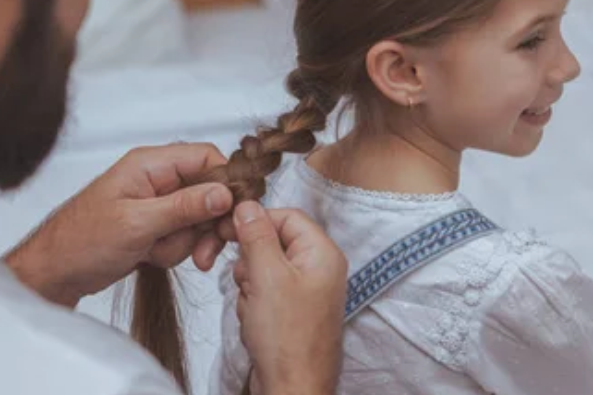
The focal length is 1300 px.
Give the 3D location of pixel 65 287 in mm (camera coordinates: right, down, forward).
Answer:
(-195, 76, 1093)

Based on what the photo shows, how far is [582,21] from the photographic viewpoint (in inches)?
84.3

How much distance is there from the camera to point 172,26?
217 cm

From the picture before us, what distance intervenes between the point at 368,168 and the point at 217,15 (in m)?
1.38

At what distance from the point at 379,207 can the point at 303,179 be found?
0.32ft

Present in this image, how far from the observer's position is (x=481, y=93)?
104 centimetres

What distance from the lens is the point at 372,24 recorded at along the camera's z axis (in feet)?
3.32

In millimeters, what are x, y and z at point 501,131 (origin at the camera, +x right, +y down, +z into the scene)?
(167, -54, 1070)

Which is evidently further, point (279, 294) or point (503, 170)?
point (503, 170)

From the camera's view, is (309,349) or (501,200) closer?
(309,349)

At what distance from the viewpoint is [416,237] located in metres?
1.01

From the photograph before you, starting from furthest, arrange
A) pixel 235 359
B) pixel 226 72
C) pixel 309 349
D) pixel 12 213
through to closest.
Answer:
pixel 226 72, pixel 12 213, pixel 235 359, pixel 309 349

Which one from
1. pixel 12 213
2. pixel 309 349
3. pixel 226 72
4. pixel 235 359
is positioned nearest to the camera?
pixel 309 349

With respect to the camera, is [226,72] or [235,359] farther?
[226,72]

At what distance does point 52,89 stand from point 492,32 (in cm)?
36

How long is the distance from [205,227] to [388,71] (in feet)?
0.64

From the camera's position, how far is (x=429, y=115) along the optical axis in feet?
3.43

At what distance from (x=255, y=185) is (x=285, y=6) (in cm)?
135

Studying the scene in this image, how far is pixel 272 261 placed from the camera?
0.95 meters

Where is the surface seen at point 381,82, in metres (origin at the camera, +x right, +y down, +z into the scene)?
(0.07, -0.09, 1.02)

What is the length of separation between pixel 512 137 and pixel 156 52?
45.1 inches

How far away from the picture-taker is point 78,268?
1076mm

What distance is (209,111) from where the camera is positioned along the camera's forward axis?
1.91 meters
